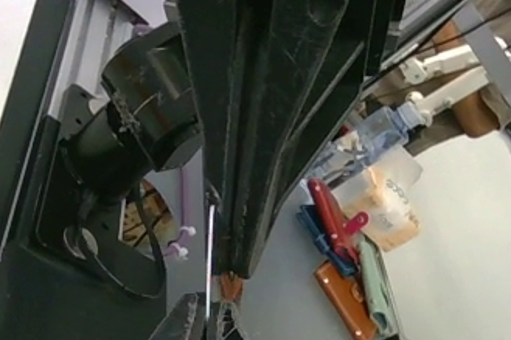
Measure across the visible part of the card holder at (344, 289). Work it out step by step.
Real size ≈ 10.7 cm
Edge pixels: (326, 262), (372, 337)
Size in the image = sqrt((372 - 326)^2 + (337 - 262)^2) = 88 px
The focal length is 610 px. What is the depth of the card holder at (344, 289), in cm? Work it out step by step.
Distance from the camera = focal length * real size / size in the image = 610 * 10.7 / 88 = 74.2 cm
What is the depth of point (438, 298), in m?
2.463
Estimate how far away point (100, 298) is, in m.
0.444
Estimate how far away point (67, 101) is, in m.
0.530
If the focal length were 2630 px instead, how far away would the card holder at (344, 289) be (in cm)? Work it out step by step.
Distance from the camera = focal length * real size / size in the image = 2630 * 10.7 / 88 = 319.8 cm
